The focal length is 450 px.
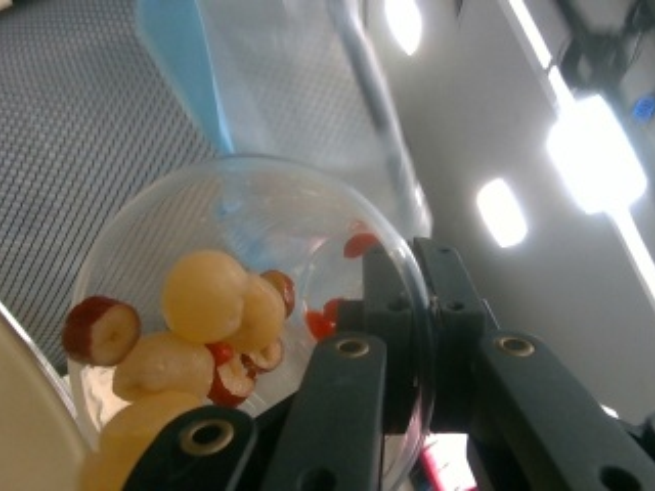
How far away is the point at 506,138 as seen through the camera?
2.27 m

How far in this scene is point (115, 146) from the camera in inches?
7.43

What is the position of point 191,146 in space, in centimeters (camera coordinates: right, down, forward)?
(-5.6, -4.1, 19.1)

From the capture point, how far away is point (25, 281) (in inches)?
7.84

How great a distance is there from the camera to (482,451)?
0.231ft

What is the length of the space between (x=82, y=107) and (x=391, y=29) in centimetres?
289.9

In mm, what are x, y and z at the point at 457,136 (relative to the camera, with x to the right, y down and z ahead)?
(774, -651, 2587)

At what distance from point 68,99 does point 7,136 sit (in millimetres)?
28

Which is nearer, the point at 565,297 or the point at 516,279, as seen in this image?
the point at 565,297

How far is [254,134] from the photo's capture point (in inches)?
6.78

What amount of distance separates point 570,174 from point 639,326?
2.606 feet

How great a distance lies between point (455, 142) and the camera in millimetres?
2635

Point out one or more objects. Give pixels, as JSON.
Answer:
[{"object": "cup", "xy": [238, 219]}]

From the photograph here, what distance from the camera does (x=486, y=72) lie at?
2.20 m

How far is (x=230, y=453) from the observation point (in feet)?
0.18

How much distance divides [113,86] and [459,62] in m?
2.48

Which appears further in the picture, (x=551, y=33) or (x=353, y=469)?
(x=551, y=33)

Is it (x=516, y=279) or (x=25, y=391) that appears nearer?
(x=25, y=391)
